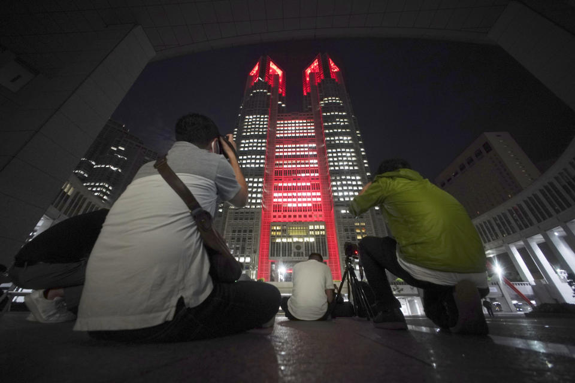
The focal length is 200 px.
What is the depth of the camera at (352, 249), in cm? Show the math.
Endpoints: (349, 241), (349, 257)
Physical span ≈ 25.5 cm
Span in pixels = 257 - 241 = 16 px
Depth = focal length · physical span / span in pixels = 200 · 25.5 / 16 = 318.8 cm
